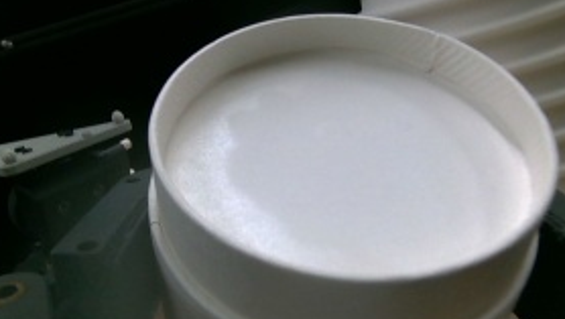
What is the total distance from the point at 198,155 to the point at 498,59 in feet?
0.319

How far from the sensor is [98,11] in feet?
3.726

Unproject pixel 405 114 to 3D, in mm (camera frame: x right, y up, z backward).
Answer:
(24, 9, -87)

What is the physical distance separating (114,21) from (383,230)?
1229 millimetres

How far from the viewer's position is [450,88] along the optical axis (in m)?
0.092

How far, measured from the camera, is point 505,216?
6.9 centimetres

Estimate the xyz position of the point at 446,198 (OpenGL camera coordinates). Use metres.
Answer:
(0.027, -0.006, -0.073)

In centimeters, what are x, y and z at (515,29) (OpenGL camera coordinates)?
(6.6, 3.7, -12.4)

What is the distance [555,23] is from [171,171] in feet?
0.376

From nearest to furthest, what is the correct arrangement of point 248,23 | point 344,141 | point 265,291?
point 265,291 < point 344,141 < point 248,23

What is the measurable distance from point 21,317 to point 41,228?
163mm

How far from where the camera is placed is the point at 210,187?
2.92 inches

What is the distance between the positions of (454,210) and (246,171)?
0.035 metres

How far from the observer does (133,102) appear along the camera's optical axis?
119.8 centimetres

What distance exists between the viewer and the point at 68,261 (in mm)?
68

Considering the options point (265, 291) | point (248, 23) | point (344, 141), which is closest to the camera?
point (265, 291)

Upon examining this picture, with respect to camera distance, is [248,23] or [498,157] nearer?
[498,157]

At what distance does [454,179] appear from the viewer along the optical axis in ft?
0.249

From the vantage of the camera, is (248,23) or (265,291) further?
(248,23)

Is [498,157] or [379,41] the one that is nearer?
[498,157]

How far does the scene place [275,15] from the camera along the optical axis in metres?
1.270

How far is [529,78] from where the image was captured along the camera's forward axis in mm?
127
